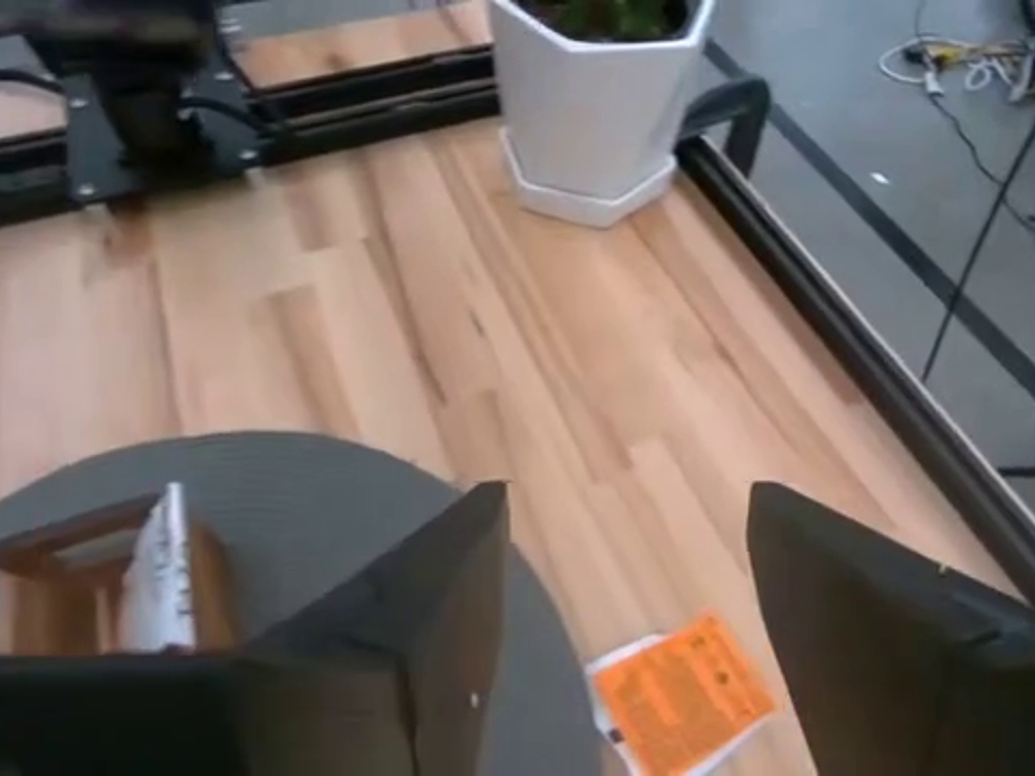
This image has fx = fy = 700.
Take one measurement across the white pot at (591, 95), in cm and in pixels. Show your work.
Real span ≈ 12.1 cm
Opposite edges: (503, 114), (682, 114)
Span in pixels = 682 − 503 = 179 px
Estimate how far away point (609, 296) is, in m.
0.471
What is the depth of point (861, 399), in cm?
43.2
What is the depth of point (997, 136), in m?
2.031
